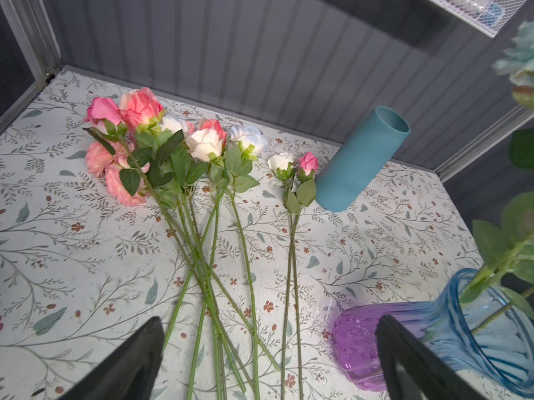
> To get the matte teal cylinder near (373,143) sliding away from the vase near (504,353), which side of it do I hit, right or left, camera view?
right
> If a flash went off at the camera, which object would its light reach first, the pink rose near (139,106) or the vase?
the vase
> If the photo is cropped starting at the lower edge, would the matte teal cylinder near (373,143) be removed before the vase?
no
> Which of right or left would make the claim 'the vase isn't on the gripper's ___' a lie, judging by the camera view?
right
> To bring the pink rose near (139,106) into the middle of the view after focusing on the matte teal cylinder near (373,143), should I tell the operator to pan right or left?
left
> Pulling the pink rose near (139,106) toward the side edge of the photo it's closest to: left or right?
left
